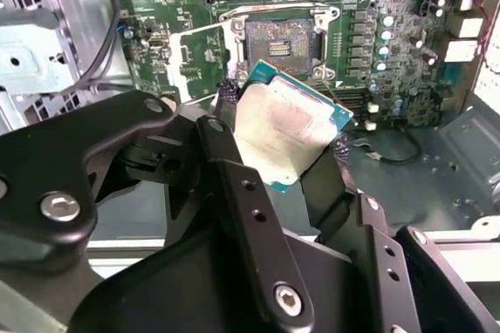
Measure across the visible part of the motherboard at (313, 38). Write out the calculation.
Real size ≈ 30.3 cm
Edges: (122, 38), (479, 38)
Size in the image = 479 − 122 = 357 px
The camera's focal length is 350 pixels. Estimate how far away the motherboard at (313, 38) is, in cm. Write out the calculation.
Depth = focal length × real size ÷ size in the image = 350 × 30.3 ÷ 357 = 29.7 cm
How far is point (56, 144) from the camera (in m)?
0.073
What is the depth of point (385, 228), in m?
0.108
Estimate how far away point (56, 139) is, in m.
0.075
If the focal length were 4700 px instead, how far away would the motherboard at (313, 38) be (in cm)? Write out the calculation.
Depth = focal length × real size ÷ size in the image = 4700 × 30.3 ÷ 357 = 398.9 cm
